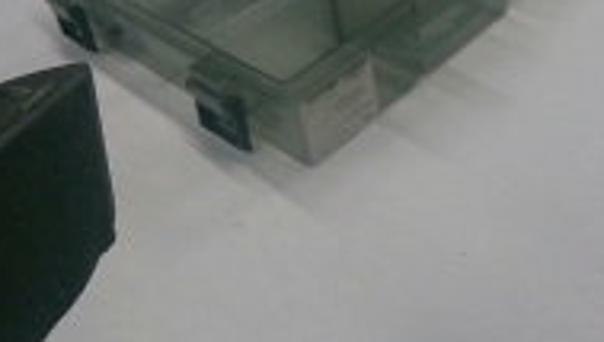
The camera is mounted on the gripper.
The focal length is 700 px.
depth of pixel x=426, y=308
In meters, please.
Around 0.205 m.

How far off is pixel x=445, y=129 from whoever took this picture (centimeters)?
Around 25.9 cm.

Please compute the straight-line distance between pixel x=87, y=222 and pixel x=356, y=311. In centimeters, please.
Around 13.3 cm.

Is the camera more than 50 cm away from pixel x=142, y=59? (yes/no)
No.

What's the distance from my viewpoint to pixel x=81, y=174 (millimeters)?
Around 88 mm.

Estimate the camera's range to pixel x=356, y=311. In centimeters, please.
Around 21.1 cm.

